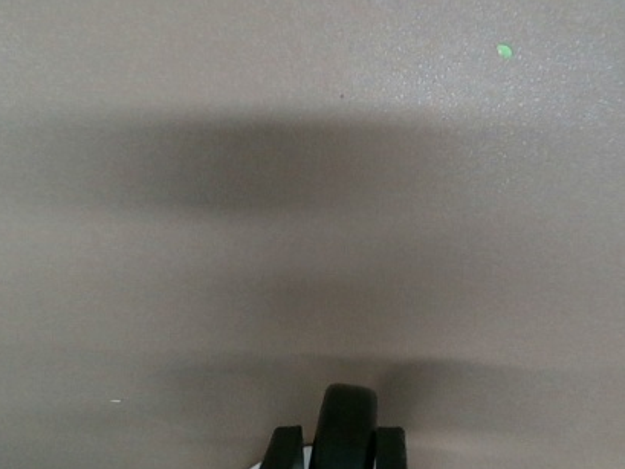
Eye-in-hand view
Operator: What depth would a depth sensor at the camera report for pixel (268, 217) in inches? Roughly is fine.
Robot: 8 inches
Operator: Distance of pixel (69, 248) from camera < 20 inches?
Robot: yes
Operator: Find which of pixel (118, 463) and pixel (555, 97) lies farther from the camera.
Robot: pixel (118, 463)
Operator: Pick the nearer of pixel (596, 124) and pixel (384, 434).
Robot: pixel (384, 434)
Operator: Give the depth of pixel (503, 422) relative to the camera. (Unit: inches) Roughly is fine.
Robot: 8 inches
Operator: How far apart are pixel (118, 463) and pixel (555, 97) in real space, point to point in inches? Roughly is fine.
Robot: 8 inches
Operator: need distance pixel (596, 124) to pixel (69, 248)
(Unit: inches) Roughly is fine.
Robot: 7 inches
